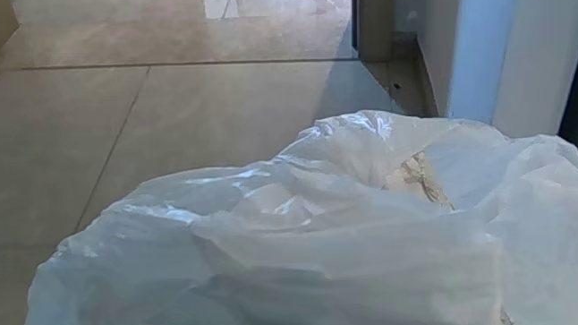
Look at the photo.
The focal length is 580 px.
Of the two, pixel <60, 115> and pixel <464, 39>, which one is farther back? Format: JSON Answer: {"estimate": "pixel <60, 115>"}
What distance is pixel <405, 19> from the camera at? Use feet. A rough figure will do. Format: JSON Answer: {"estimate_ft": 5}
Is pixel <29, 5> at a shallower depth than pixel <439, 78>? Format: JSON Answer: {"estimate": false}
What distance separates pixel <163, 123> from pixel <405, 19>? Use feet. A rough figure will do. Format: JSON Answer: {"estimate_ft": 2}
